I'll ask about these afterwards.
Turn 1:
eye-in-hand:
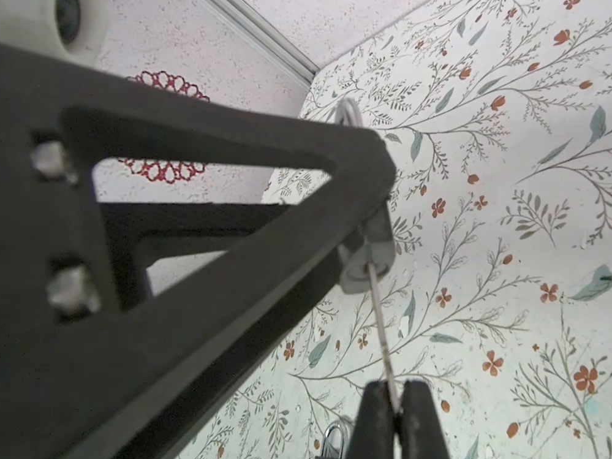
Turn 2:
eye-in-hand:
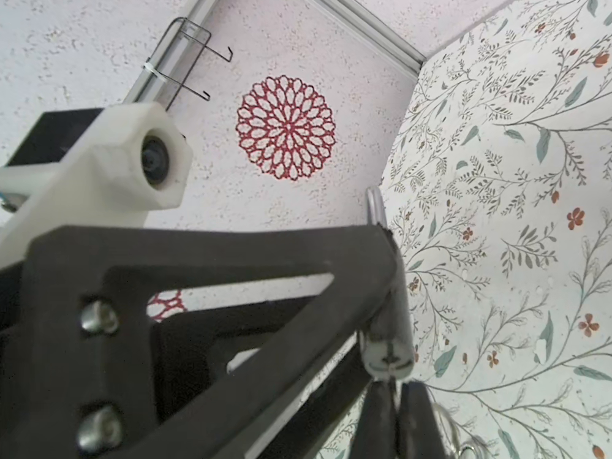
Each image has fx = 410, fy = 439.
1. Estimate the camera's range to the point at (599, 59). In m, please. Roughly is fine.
0.32
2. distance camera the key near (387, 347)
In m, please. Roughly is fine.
0.10
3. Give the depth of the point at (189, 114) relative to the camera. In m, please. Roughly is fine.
0.67
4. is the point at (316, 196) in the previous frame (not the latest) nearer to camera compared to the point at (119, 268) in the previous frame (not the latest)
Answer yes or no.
Yes.
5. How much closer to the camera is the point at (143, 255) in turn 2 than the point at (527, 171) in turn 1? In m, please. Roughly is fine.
0.17
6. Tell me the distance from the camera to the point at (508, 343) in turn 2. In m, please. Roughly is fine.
0.31
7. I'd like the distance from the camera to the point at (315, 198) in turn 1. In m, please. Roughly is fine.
0.09
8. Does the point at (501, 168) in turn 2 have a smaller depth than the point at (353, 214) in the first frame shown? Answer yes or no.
No.
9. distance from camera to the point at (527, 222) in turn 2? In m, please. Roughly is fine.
0.33
